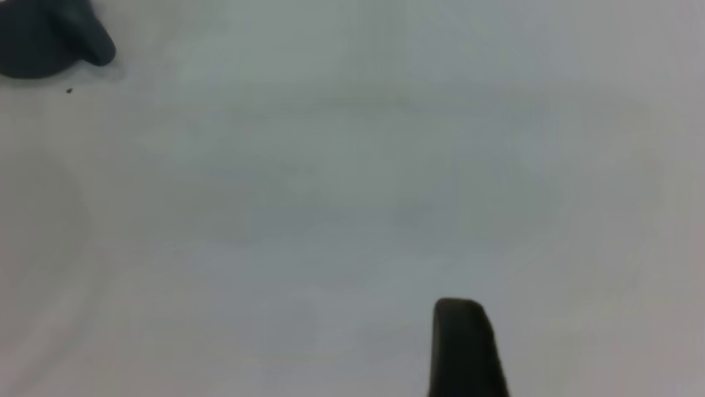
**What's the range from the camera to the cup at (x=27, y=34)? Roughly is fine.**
approx. 19 inches

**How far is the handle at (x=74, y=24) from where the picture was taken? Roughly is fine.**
approx. 19 inches

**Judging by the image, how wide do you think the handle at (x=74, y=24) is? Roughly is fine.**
approx. 1 inch

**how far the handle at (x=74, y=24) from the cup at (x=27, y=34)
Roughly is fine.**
approx. 1 inch

